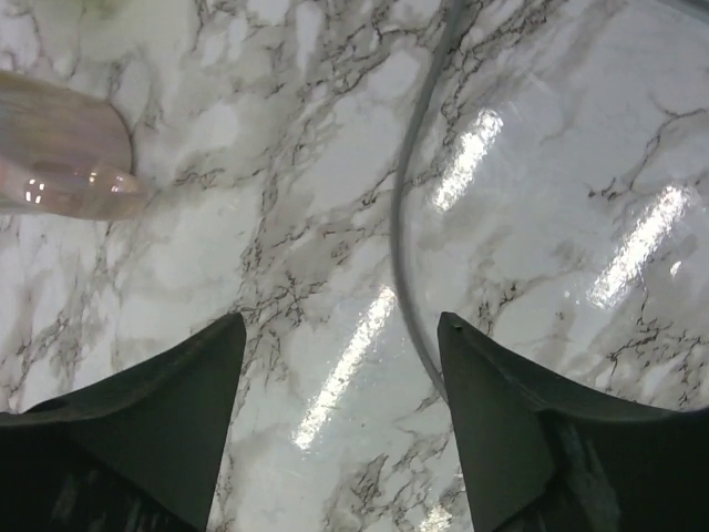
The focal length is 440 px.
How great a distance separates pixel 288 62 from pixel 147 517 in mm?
260

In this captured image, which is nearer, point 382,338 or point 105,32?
point 382,338

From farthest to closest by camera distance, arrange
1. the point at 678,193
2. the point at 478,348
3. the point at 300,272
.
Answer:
the point at 300,272, the point at 678,193, the point at 478,348

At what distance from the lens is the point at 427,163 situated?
257mm

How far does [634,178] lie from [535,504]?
21.4cm

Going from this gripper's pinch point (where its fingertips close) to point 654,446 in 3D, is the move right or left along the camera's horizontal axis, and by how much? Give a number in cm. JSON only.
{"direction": "right", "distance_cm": 3.7}

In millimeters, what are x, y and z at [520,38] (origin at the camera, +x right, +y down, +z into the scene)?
(89, -126, 235)

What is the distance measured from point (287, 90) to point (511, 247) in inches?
6.66

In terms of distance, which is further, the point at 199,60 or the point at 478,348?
the point at 199,60

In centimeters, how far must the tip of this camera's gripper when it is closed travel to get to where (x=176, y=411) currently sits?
6.5

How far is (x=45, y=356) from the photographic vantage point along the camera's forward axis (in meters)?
0.364

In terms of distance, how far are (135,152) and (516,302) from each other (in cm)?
28.0

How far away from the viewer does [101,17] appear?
30.6 cm

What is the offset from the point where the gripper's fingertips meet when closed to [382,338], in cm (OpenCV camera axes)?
(2.2, 2.5, 13.0)

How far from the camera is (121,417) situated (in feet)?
0.241

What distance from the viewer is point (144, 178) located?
1.029ft

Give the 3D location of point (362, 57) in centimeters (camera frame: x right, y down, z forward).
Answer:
(0.3, -12.7, 26.0)

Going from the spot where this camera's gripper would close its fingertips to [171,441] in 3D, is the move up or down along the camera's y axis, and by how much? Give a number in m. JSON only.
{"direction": "down", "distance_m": 0.017}

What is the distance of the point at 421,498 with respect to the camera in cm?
28.6

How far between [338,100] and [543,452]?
24.3 centimetres

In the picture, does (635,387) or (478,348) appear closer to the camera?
(478,348)

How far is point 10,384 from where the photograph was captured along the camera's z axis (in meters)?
0.380

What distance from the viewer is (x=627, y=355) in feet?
0.789

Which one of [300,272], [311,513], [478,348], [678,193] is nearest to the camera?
[478,348]

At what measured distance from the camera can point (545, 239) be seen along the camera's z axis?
245 mm

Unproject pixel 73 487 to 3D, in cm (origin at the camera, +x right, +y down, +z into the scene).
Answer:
(-4.1, 3.1, 6.2)

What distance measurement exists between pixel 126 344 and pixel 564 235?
321mm
